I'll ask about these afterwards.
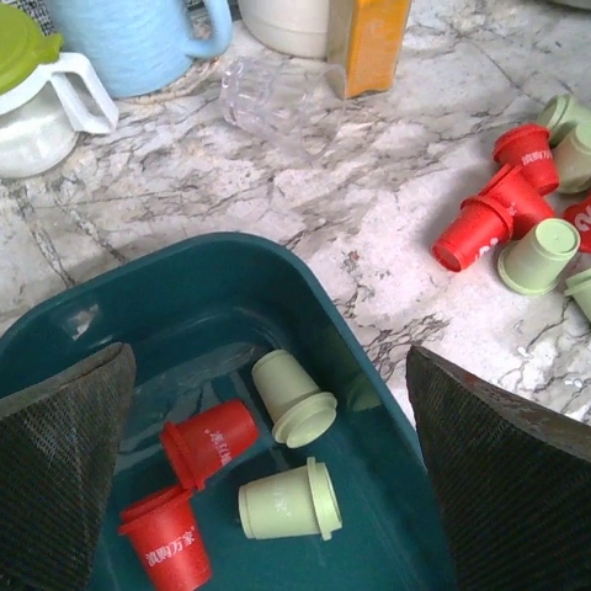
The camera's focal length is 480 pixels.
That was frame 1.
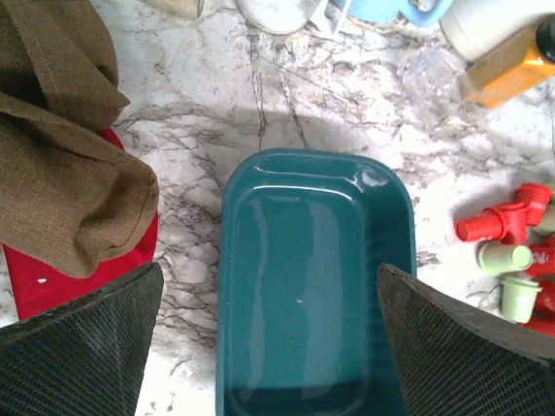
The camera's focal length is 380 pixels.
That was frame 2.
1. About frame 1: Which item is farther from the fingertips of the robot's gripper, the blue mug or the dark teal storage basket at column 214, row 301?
The blue mug.
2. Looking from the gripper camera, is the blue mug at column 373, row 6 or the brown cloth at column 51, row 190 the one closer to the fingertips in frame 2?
The brown cloth.
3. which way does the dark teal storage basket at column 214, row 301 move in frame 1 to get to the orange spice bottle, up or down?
Up.
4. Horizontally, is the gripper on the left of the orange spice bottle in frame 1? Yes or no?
Yes.
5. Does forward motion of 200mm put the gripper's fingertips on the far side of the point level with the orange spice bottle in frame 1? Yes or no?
No.
